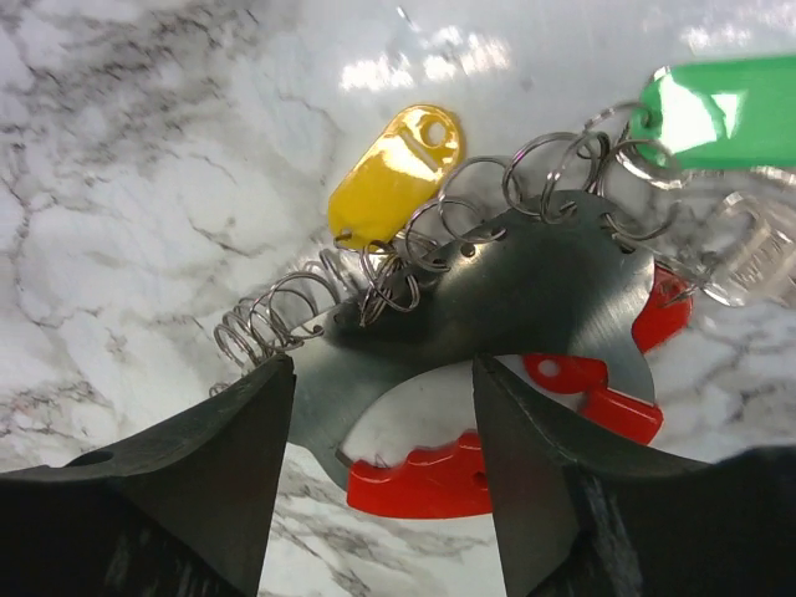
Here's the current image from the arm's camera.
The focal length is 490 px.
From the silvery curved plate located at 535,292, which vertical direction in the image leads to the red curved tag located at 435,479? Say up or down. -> down
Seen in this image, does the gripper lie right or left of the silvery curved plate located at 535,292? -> left
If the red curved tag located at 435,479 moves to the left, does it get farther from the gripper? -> No.
